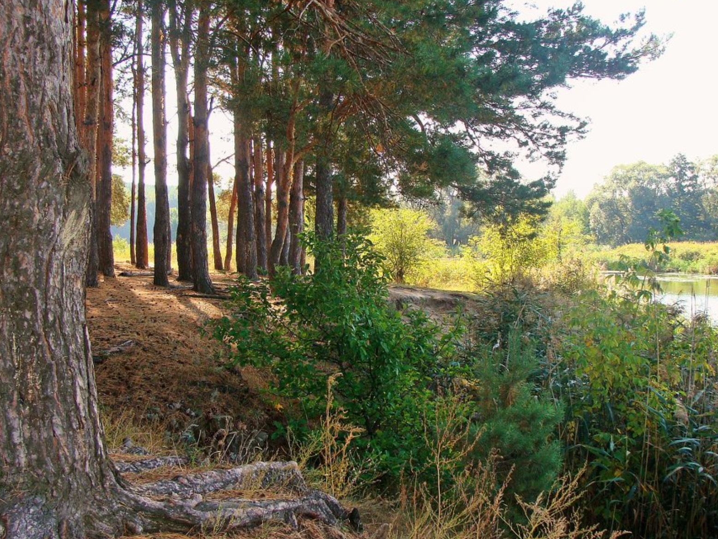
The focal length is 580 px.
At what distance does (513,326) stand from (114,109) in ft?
55.7

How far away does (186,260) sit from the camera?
38.4 ft

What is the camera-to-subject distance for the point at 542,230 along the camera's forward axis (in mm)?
17479

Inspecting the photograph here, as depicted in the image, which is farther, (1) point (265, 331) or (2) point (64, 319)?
(1) point (265, 331)

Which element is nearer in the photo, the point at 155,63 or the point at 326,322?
the point at 326,322

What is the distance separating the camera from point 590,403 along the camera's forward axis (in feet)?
17.6

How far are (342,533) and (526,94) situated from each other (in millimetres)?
11093

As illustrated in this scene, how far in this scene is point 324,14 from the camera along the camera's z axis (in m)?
5.17

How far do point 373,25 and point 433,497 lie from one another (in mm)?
4928

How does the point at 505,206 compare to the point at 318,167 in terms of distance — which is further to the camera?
the point at 505,206

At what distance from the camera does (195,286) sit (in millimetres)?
10293

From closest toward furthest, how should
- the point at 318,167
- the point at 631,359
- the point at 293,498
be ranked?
the point at 293,498, the point at 631,359, the point at 318,167

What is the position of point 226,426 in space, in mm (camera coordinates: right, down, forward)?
(-1106, 1308, 4925)

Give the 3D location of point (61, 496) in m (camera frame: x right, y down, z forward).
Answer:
(-1.22, 0.93, 2.44)

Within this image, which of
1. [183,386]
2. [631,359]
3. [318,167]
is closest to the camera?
[631,359]

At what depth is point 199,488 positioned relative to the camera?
3.03 metres

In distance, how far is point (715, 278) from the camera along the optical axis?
14.6 metres

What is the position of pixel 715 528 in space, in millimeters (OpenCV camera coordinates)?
(2639, 1912, 4310)

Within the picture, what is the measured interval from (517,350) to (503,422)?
2.04 ft

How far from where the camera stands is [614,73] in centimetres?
1301

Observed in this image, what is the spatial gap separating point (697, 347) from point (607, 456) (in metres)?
1.36

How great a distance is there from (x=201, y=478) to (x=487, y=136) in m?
11.0

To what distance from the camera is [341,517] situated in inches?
132
